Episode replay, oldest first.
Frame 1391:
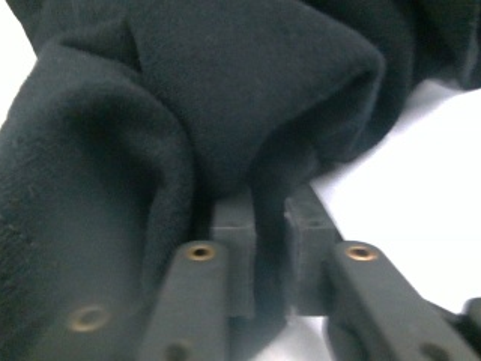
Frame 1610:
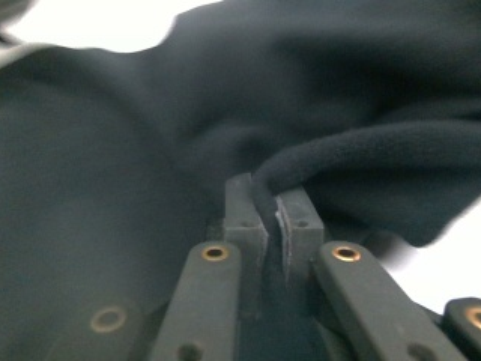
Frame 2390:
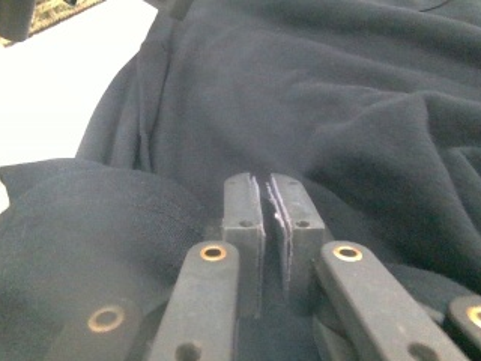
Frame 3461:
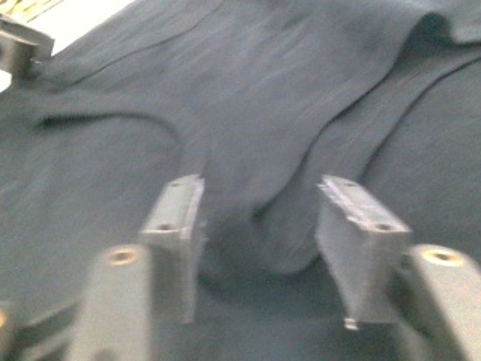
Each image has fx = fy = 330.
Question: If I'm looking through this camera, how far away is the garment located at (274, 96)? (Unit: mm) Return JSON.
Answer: {"answer_mm": 216}

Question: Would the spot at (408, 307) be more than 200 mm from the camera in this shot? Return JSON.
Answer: {"answer": false}

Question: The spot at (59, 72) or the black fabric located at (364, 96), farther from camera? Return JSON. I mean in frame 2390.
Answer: {"answer": "spot at (59, 72)"}

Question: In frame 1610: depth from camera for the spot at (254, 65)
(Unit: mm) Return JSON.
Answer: {"answer_mm": 142}

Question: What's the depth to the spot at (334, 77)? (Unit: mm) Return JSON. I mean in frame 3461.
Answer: {"answer_mm": 213}

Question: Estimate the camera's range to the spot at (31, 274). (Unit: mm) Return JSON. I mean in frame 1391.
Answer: {"answer_mm": 73}

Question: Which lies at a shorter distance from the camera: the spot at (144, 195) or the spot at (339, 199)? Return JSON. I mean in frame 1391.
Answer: {"answer": "spot at (144, 195)"}

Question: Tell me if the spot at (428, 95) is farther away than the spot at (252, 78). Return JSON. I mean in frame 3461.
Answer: {"answer": false}

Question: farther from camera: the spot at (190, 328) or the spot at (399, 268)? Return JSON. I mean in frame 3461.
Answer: {"answer": "spot at (190, 328)"}

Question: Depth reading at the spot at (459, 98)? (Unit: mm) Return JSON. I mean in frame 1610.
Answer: {"answer_mm": 102}

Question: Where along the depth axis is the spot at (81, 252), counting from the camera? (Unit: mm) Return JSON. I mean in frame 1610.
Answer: {"answer_mm": 141}

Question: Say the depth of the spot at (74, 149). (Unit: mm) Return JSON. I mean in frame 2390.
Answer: {"answer_mm": 216}

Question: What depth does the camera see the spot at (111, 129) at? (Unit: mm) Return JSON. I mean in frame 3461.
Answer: {"answer_mm": 229}

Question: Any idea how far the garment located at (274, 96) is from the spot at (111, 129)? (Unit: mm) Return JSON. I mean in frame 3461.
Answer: {"answer_mm": 116}

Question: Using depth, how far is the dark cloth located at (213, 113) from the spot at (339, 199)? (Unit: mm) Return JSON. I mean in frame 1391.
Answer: {"answer_mm": 68}

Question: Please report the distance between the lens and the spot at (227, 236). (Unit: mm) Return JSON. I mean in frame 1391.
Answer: {"answer_mm": 75}

